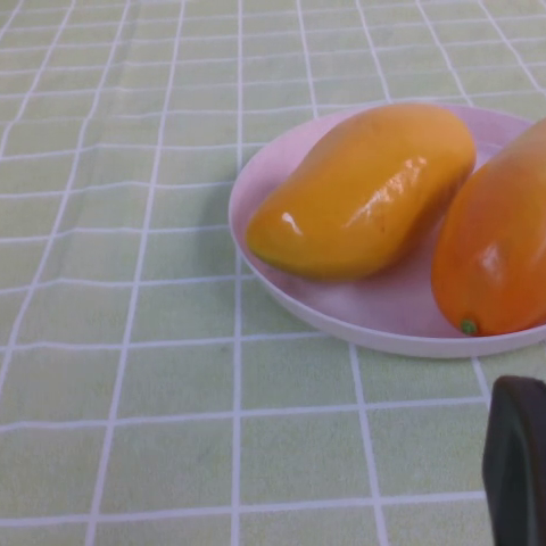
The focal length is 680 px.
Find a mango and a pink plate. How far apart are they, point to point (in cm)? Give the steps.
Mango: at (378, 182), depth ≈ 27.7 cm
Pink plate: at (388, 313), depth ≈ 28.9 cm
Difference across the image ≈ 5.4 cm
Depth difference = 28.9 - 27.7 = 1.2 cm
Distance = √(difference across the image² + depth difference²) = √(5.4² + 1.2²) = 5.5 cm
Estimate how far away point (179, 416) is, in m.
0.258
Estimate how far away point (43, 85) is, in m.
0.467
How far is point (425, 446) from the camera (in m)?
0.242
